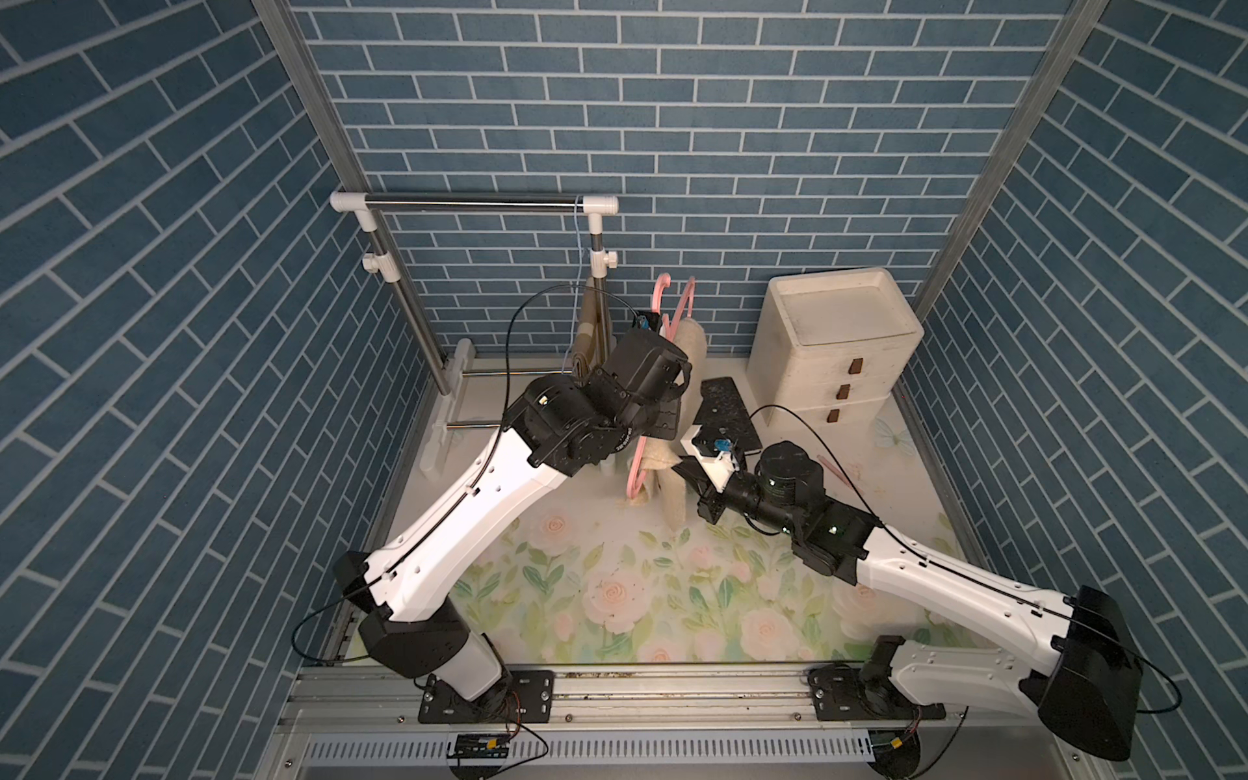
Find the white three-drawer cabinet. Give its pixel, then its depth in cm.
(829, 349), 90.9 cm
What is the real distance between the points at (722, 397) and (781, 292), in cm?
27.1
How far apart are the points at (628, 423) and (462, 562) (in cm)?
19.2
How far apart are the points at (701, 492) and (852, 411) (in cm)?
54.3
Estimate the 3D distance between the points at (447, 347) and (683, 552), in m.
0.798
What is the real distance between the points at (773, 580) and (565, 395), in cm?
64.1
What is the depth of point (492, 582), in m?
0.868
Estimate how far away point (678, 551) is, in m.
0.909
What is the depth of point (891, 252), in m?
1.049
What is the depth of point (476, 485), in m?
0.407
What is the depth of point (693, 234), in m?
1.007
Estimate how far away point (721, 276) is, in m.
1.087
